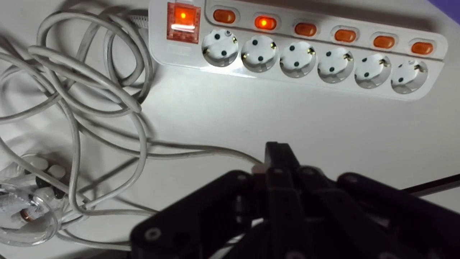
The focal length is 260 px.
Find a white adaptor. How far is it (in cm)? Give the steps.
Pixel: (219, 45)
Opposite edges: (201, 48), (238, 48)
Apparent size = 238 - 201 = 37 px
Real size ≈ 4.0 cm
Depth = focal length × real size / apparent size = 260 × 4.0 / 37 = 28.1 cm
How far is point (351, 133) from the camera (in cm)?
37.2
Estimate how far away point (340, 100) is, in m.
0.346
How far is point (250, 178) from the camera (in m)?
0.120
